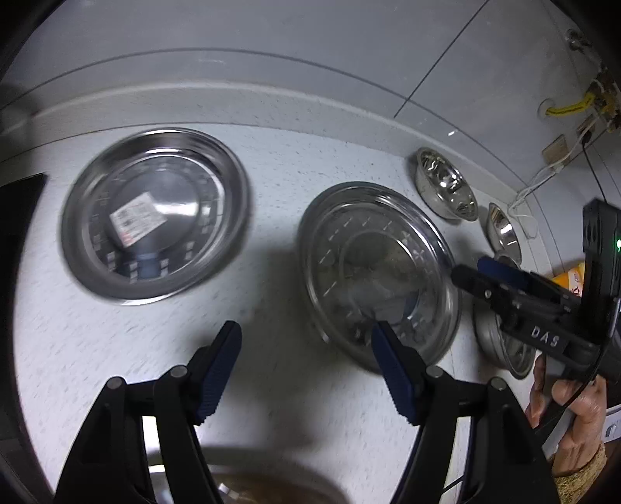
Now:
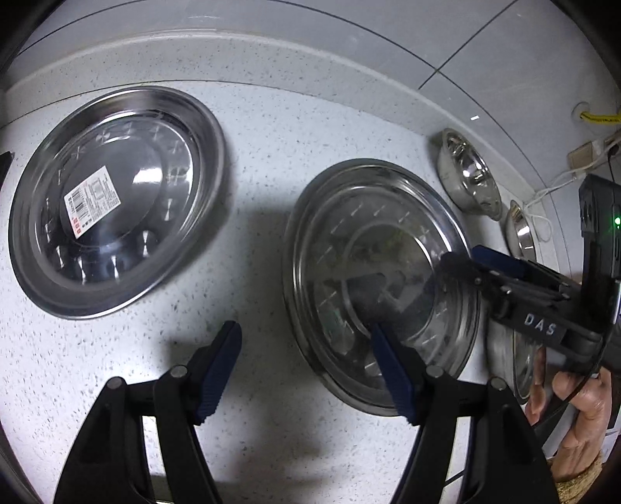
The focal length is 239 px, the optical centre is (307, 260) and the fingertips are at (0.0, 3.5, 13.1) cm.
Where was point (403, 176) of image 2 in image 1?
[385, 193]
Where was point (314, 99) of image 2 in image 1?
[309, 135]
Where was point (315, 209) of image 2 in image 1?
[316, 223]
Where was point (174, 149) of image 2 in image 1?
[203, 180]
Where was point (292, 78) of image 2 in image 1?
[290, 120]
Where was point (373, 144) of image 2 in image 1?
[359, 169]
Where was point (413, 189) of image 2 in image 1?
[392, 202]
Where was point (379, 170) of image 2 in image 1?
[365, 190]
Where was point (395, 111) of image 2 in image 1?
[376, 139]
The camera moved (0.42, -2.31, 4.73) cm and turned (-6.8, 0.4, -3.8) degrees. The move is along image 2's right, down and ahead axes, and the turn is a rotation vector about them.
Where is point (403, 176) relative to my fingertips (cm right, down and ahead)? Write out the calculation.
Match in image 1: (385, 193)
Lens distortion: too large to triangulate
Estimated depth ≈ 17.5 cm
Right of the camera ≈ 7.8 cm
Down from the camera ≈ -6.9 cm
Offset = (right, down, depth) - fingertips = (7.8, -6.9, 17.5) - (0.0, 3.5, 13.1) = (7.8, -10.4, 4.4) cm
Is that point where the fingertips would close? no
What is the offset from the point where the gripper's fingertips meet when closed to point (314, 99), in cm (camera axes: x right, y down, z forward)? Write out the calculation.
Match in image 1: (309, 135)
Lens distortion: too large to triangulate
Estimated depth ≈ 19.8 cm
Right of the camera ≈ 0.7 cm
Down from the camera ≈ -16.1 cm
Offset = (right, down, depth) - fingertips = (0.7, -16.1, 19.8) - (0.0, 3.5, 13.1) = (0.7, -19.6, 6.7) cm
Is that point where the fingertips would close? no
